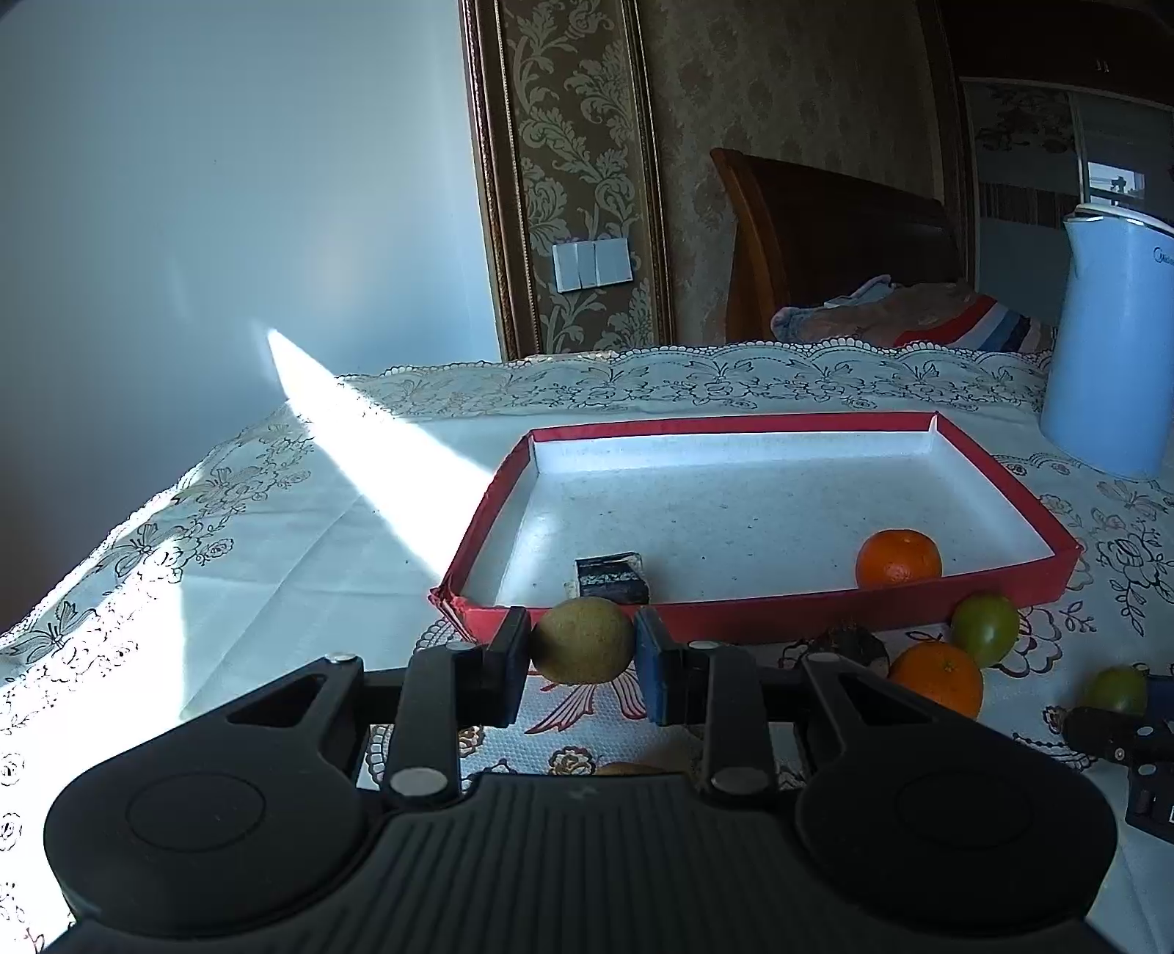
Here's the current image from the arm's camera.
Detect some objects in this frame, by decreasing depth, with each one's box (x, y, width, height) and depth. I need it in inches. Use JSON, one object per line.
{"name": "wooden bed headboard", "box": [711, 148, 253, 194], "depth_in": 48.4}
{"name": "striped blanket", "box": [772, 275, 282, 79], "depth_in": 45.7}
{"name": "white light switch", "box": [594, 237, 38, 48], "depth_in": 38.8}
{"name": "white light switch", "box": [575, 241, 24, 47], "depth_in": 37.1}
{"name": "white light switch", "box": [552, 243, 31, 49], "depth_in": 36.3}
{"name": "white box with red rim", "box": [431, 412, 649, 232], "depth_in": 12.1}
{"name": "orange fruit", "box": [856, 529, 86, 60], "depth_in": 8.7}
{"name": "green fruit", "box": [950, 594, 70, 74], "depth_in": 7.1}
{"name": "dark brown round object", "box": [808, 625, 82, 52], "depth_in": 7.1}
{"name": "orange fruit", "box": [889, 641, 94, 77], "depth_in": 6.2}

